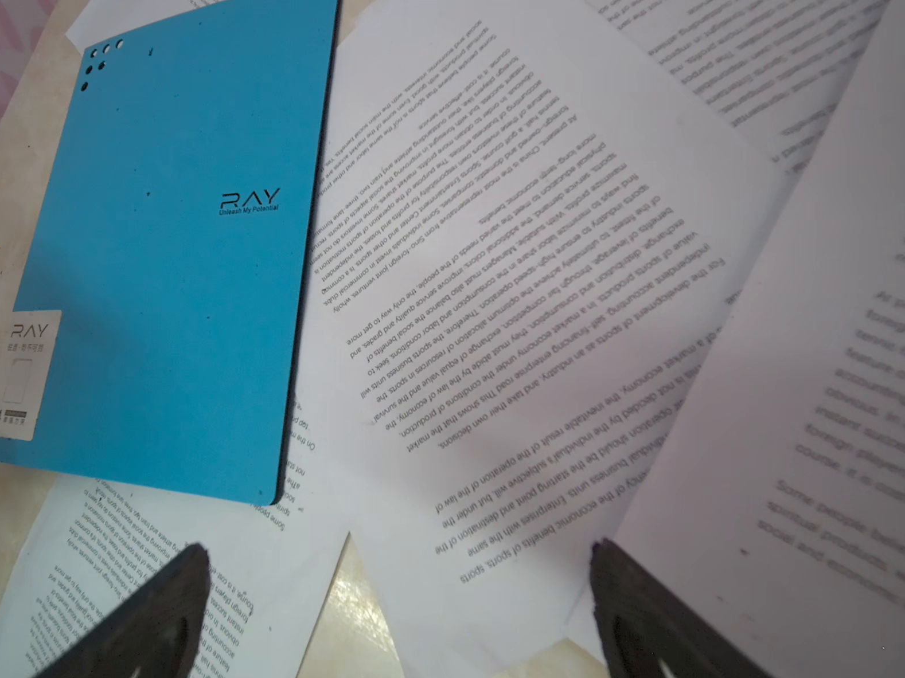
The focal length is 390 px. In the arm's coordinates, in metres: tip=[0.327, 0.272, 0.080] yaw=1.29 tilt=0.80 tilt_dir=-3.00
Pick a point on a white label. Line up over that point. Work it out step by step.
White label: pixel (16, 390)
Going straight down, the gripper lands at: (459, 519)
Offset right in the image ~ -0.307 m
Offset up in the image ~ 0.064 m
Image right, in the arm's axes = (cos(yaw), sin(yaw)) = (cos(1.29), sin(1.29)) = (0.277, 0.961)
Image up, in the arm's axes = (-sin(yaw), cos(yaw)) = (-0.961, 0.277)
Move = offset right * image right + offset up * image up = -0.307 * (0.277, 0.961) + 0.064 * (-0.961, 0.277) = (-0.147, -0.277) m
New position = tip + move = (0.327, 0.272) + (-0.147, -0.277) = (0.180, -0.005) m
Distance to move = sqrt((-0.147)**2 + (-0.277)**2) = 0.314 m
Already lined up (within 0.02 m)? 0.314 >= 0.02, so no
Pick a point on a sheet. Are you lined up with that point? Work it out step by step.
Sheet: pixel (543, 206)
Going straight down, the gripper lands at: (459, 519)
Offset right in the image ~ 0.043 m
Offset up in the image ~ 0.122 m
Image right, in the arm's axes = (cos(yaw), sin(yaw)) = (cos(1.29), sin(1.29)) = (0.277, 0.961)
Image up, in the arm's axes = (-sin(yaw), cos(yaw)) = (-0.961, 0.277)
Move = offset right * image right + offset up * image up = 0.043 * (0.277, 0.961) + 0.122 * (-0.961, 0.277) = (-0.105, 0.075) m
New position = tip + move = (0.327, 0.272) + (-0.105, 0.075) = (0.222, 0.347) m
Distance to move = sqrt((-0.105)**2 + 0.075**2) = 0.129 m
Lined up (within 0.02 m)? 0.129 >= 0.02, so no
